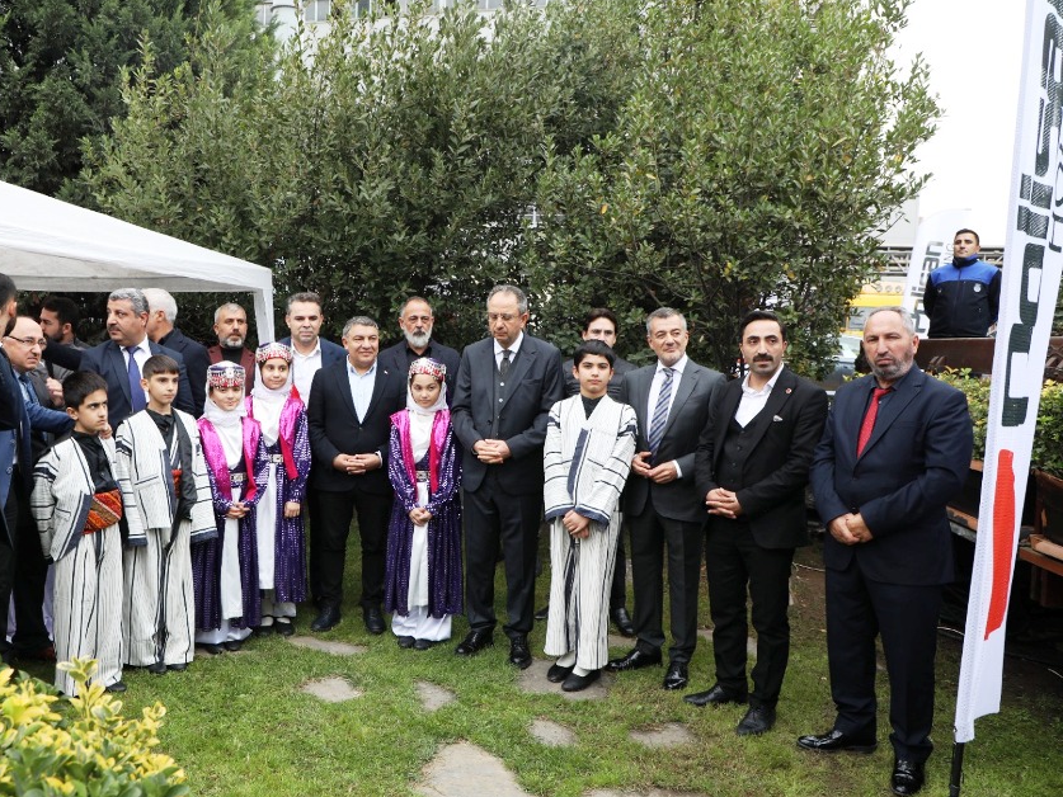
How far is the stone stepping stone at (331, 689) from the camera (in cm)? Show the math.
Opposite edges: (302, 690), (360, 694)
True span ~ 30.7 cm
Span in the image = sqrt((360 - 302)**2 + (694 - 690)**2) = 58 px
Focal length ~ 960 px
Depth = focal length * true span / span in the image = 960 * 30.7 / 58 = 508.1 cm
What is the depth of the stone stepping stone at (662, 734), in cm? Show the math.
Opposite edges: (636, 741), (689, 731)
True span ~ 25.6 cm
Span in the image = sqrt((689 - 636)**2 + (741 - 731)**2) = 54 px
Depth = focal length * true span / span in the image = 960 * 25.6 / 54 = 455.1 cm
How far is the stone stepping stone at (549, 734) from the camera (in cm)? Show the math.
Opposite edges: (530, 725), (573, 744)
True span ~ 22.3 cm
Span in the image = sqrt((573 - 530)**2 + (744 - 725)**2) = 47 px
Depth = focal length * true span / span in the image = 960 * 22.3 / 47 = 455.5 cm
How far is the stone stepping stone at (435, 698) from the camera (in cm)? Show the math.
Opposite edges: (417, 696), (455, 696)
True span ~ 19.5 cm
Span in the image = 455 - 417 = 38 px
Depth = focal length * true span / span in the image = 960 * 19.5 / 38 = 492.6 cm
